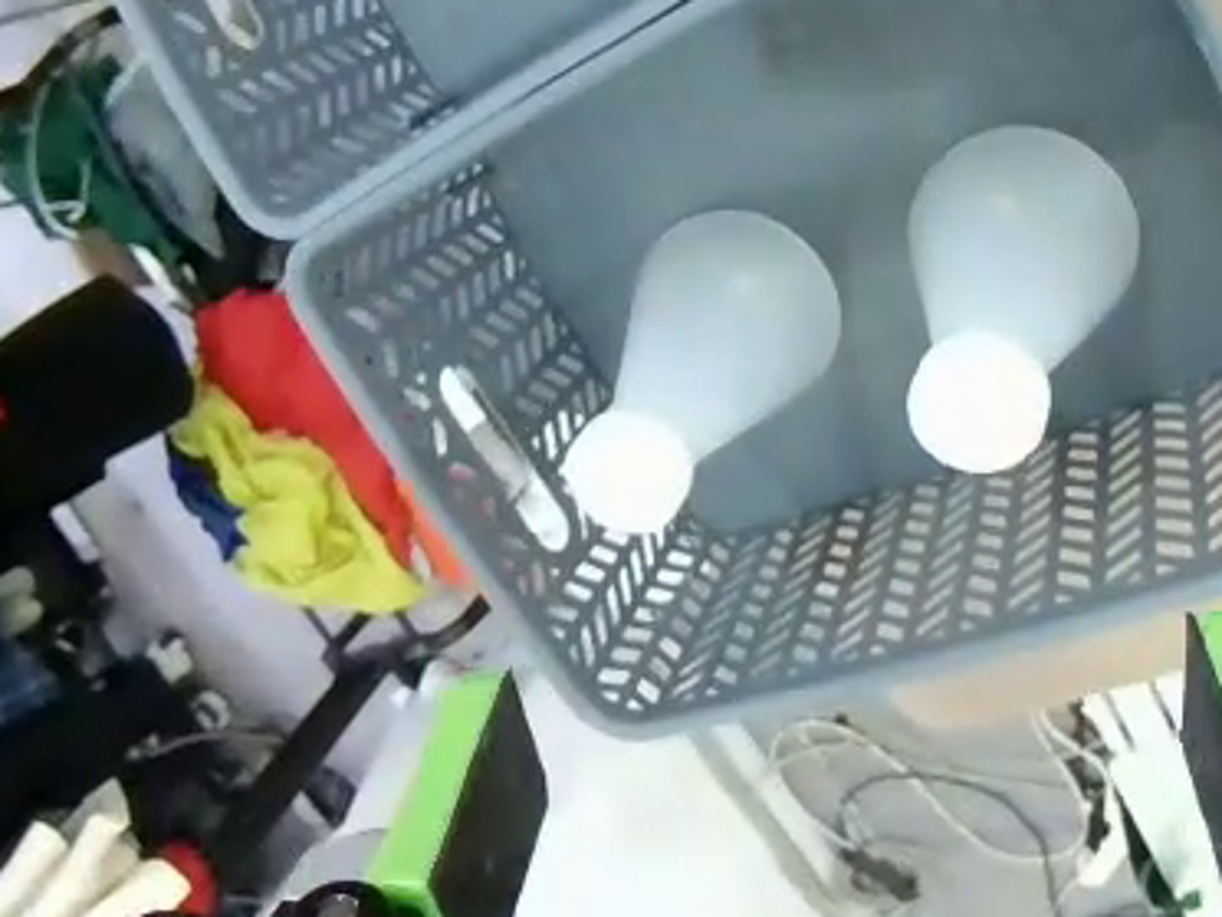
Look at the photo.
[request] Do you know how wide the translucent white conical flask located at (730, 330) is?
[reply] 5.9 centimeters
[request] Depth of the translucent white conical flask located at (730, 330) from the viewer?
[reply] 41.1 centimeters
